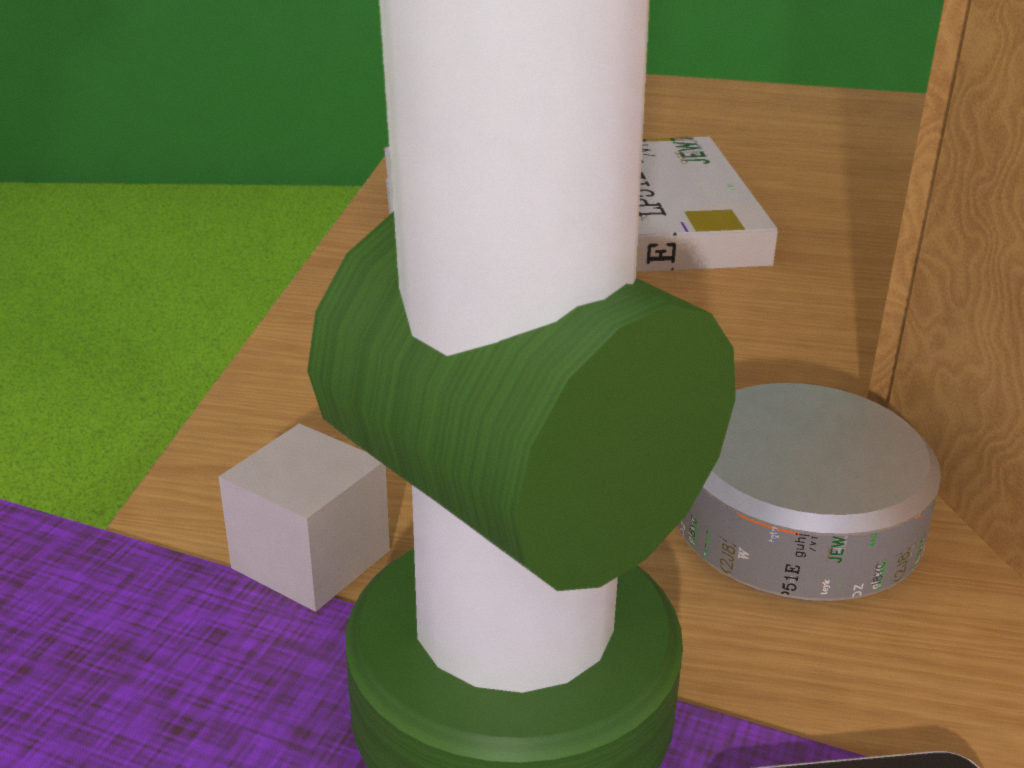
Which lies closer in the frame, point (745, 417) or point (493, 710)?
point (493, 710)

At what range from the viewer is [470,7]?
8.71 inches

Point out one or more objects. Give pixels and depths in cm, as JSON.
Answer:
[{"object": "can", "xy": [815, 495], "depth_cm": 38.6}]

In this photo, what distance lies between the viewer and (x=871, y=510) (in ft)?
1.247

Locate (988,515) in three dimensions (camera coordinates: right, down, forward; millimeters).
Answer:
(162, 45, 419)

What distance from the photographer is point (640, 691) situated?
312 mm

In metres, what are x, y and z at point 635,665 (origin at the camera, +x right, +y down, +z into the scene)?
(0.032, 0.073, 0.320)

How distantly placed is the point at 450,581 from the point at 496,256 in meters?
0.091

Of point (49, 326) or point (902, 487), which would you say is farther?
point (49, 326)

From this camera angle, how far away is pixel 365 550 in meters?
0.400

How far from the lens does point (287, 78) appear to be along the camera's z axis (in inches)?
103.12

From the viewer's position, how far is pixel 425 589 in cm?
31.1

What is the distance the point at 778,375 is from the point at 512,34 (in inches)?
12.55

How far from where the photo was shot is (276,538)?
1.250 ft

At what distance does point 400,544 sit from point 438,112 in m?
0.213

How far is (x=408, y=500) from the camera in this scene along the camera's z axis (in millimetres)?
439

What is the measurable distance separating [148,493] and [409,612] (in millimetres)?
148

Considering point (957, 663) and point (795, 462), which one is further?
point (795, 462)
